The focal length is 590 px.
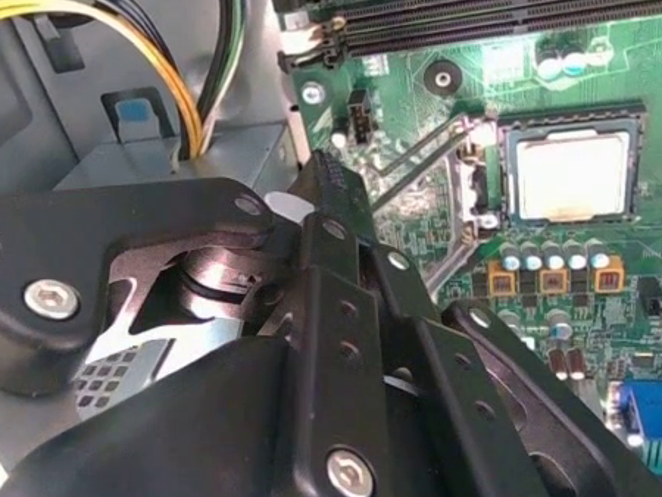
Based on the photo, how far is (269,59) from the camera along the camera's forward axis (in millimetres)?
206

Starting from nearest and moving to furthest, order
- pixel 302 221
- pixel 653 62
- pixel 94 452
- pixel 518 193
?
pixel 94 452 < pixel 302 221 < pixel 653 62 < pixel 518 193

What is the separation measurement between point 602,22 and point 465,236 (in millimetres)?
84

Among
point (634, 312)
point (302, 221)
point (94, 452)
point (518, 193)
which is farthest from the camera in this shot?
point (634, 312)

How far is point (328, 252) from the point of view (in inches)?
4.54

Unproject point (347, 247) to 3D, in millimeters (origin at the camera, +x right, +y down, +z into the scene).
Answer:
(3, 0, 121)

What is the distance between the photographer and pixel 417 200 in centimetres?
22.2

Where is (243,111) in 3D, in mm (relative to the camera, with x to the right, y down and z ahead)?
(-34, -53, 221)

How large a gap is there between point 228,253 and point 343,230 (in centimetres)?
2.9

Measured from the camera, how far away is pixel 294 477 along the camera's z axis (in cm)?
6.4

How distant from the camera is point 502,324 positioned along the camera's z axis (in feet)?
0.419

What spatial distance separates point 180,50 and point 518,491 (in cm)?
18.8

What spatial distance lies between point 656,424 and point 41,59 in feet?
0.932

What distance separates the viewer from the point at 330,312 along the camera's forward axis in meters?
0.092

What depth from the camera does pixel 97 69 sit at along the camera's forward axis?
0.221m

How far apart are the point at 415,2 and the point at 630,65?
68 millimetres

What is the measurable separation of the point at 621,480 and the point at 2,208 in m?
0.103

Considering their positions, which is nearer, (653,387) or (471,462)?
(471,462)

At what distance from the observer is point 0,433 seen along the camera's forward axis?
0.066 m

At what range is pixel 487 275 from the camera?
0.769ft

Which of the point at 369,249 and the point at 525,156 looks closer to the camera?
the point at 369,249

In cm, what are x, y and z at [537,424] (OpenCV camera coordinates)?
(3.7, 3.2, 10.9)

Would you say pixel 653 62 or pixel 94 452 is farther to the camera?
pixel 653 62
